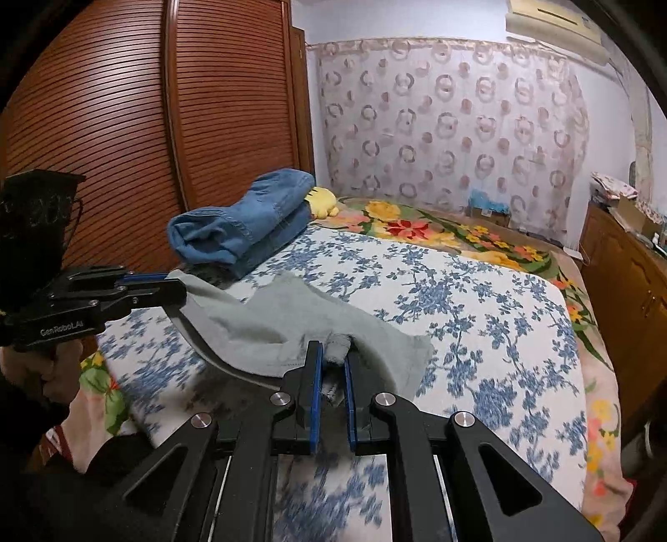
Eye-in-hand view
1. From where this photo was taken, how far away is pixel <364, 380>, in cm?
Around 9.6 centimetres.
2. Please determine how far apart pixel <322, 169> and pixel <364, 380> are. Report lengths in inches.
I get 99.6 inches.
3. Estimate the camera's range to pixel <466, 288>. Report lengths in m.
It's 0.377 metres away.
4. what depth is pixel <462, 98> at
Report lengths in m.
Close to 1.406 metres.
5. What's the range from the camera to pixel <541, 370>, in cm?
About 22.9 centimetres from the camera.
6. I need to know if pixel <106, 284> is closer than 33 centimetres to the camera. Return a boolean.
True
